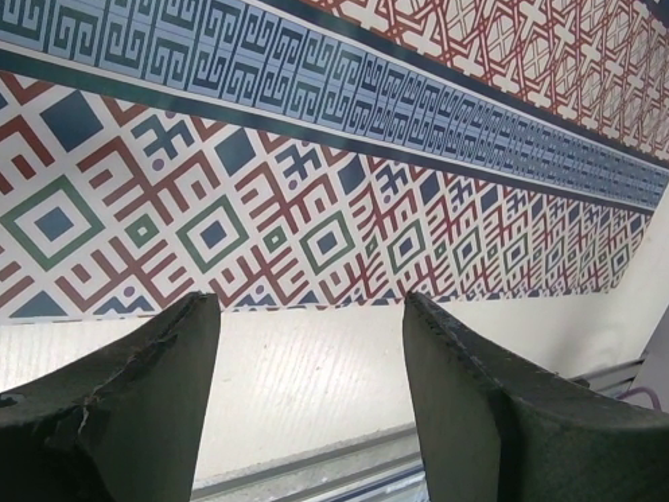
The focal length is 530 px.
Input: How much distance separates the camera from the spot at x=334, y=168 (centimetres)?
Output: 23.7 centimetres.
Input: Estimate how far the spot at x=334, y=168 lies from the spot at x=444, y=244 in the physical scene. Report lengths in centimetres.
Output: 11.2 centimetres.
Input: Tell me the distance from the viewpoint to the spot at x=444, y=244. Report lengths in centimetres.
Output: 32.2 centimetres.
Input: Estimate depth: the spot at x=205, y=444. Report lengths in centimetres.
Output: 26.7 centimetres.
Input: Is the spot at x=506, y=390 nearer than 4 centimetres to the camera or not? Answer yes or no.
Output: No.
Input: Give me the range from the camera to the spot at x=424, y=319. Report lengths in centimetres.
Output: 11.9 centimetres.
